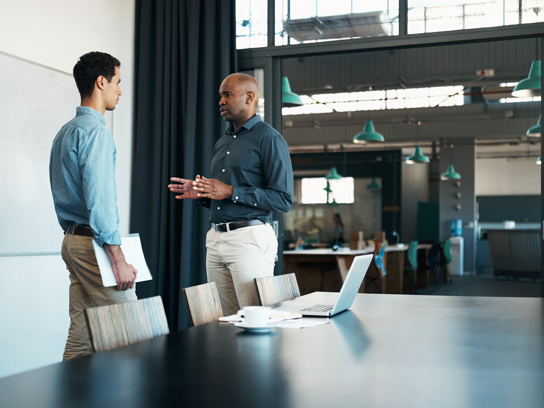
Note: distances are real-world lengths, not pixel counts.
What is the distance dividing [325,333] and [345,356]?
0.31 metres

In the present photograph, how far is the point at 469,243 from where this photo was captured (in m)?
15.4

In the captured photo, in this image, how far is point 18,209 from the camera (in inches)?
135

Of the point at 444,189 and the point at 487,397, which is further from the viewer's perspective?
the point at 444,189

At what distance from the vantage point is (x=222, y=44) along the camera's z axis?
14.6 ft

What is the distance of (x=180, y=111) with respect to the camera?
15.0 feet

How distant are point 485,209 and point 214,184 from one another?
18.0m

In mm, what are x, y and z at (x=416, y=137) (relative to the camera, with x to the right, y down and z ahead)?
(3407, -1562, 14390)

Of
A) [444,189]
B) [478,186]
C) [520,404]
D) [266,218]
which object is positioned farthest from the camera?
[478,186]

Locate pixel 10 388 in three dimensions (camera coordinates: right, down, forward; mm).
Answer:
(-463, 327, 1067)

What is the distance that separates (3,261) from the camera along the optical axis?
334cm

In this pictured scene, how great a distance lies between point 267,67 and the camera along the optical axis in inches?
179

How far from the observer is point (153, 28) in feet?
15.2

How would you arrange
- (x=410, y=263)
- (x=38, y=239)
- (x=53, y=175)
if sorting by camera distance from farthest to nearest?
(x=410, y=263)
(x=38, y=239)
(x=53, y=175)

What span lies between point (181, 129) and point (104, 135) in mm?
2226

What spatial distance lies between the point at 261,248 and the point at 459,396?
1832 millimetres

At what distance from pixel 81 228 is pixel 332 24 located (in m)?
2.85

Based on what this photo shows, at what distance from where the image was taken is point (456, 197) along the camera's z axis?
51.8ft

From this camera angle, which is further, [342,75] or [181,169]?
[342,75]

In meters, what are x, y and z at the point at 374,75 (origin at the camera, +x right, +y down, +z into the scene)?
(1.91, -2.41, 11.39)

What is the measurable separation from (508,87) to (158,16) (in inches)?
380

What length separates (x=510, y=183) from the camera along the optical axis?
1944 centimetres

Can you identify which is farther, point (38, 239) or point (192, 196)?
point (38, 239)
